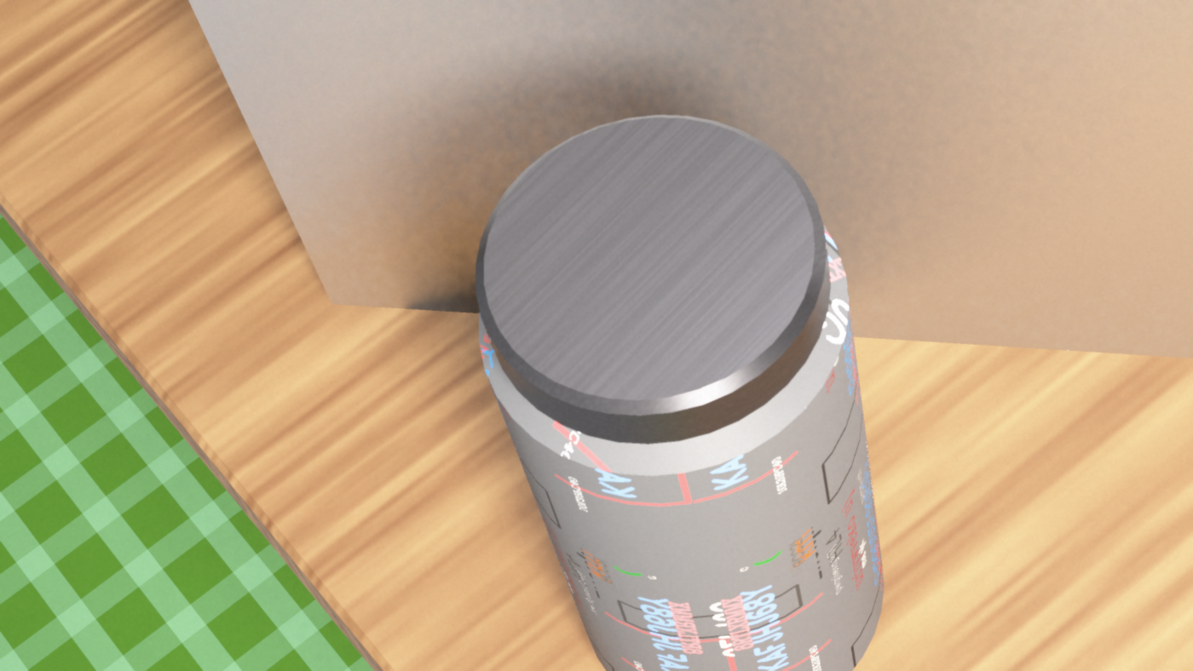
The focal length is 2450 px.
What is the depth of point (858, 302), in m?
0.598
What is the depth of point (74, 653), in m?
1.569
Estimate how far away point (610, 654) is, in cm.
54.9
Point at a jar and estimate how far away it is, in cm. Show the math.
Pixel: (686, 398)
Opposite edges: (505, 423), (858, 379)
Apparent size = sqrt((858 - 505)^2 + (423 - 379)^2) = 356 px
Real size: about 6.9 cm
Distance = focal length * real size / apparent size = 2450 * 6.9 / 356 = 47.5 cm
